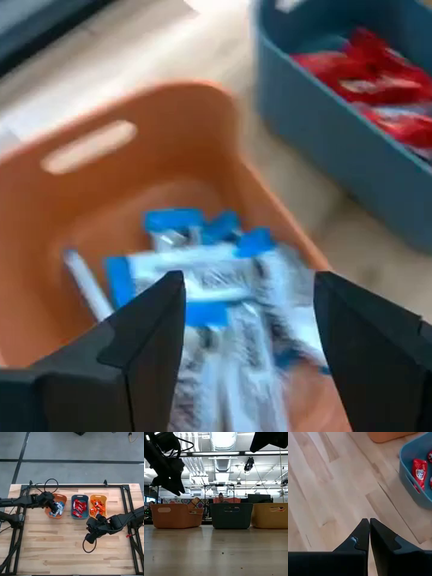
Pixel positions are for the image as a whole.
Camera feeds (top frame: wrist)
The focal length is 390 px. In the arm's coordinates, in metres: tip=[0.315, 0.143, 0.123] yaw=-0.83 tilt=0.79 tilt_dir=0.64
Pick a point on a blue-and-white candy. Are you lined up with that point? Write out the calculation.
Blue-and-white candy: pixel (201, 270)
Where the gripper would land if it went straight down: (217, 338)
Offset right in the picture ≈ -0.009 m
Offset up in the picture ≈ 0.034 m
Picture right, in the arm's axes = (cos(yaw), sin(yaw)) = (cos(-0.83), sin(-0.83)) = (0.675, -0.738)
Picture up, in the arm's axes = (-sin(yaw), cos(yaw)) = (0.738, 0.675)
Move = offset right · picture right + offset up · picture up = -0.009 · (0.675, -0.738) + 0.034 · (0.738, 0.675) = (0.019, 0.030) m
Goal = tip + move = (0.315, 0.143) + (0.019, 0.030) = (0.334, 0.173) m
Length of the move = √(0.019² + 0.030²) = 0.036 m
Lined up (within 0.02 m)? 0.036 ≥ 0.02, so no
